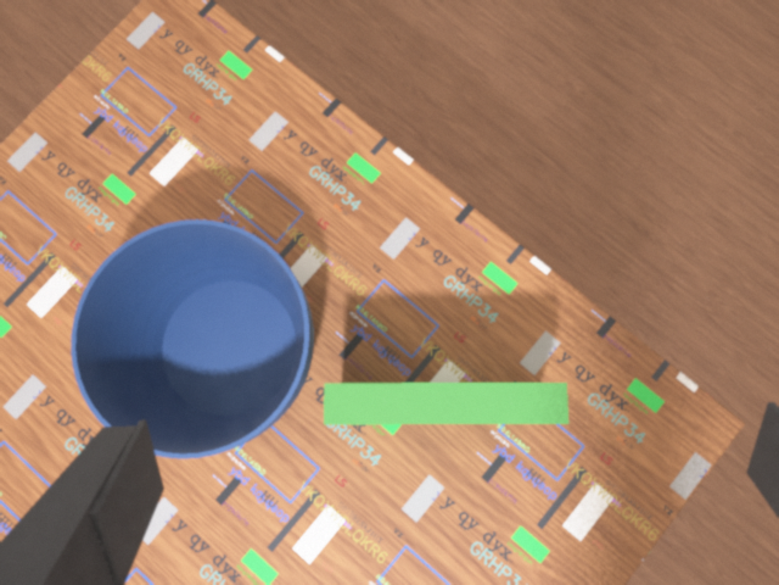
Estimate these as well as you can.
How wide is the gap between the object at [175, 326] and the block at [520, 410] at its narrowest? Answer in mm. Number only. 20
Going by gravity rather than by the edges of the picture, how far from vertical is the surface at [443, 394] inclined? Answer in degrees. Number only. 90
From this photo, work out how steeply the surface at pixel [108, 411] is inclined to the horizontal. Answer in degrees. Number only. 88
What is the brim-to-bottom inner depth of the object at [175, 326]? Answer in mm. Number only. 109
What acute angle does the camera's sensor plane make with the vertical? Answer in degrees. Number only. 80
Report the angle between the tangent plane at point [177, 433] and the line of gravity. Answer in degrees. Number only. 13
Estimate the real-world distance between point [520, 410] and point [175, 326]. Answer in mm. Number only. 326
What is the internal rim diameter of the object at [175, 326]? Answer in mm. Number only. 171
